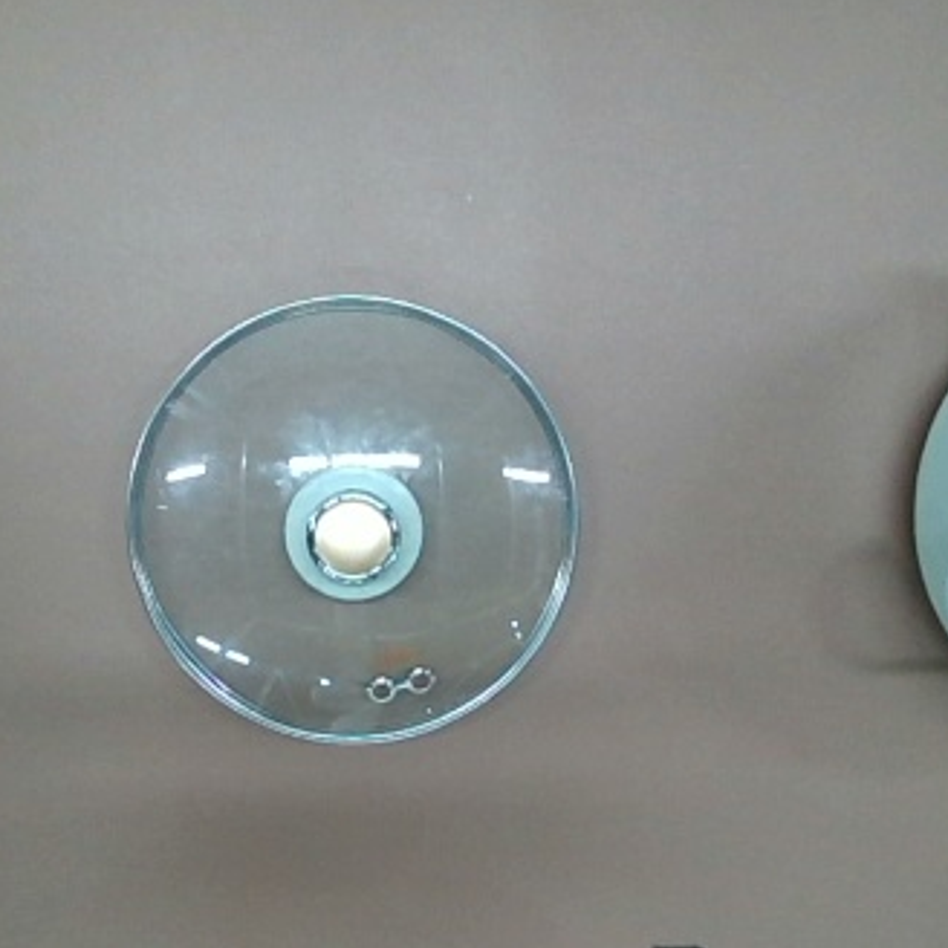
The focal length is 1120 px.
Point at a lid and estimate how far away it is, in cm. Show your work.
Position in the image: (356, 492)
Endpoints: (131, 518), (576, 518)
Apparent span = 576 - 131 = 445 px
True span ≈ 23.8 cm
Depth = focal length · true span / apparent span = 1120 · 23.8 / 445 = 59.9 cm
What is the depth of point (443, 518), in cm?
60.3
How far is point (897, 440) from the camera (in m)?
0.604
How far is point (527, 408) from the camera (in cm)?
59.8
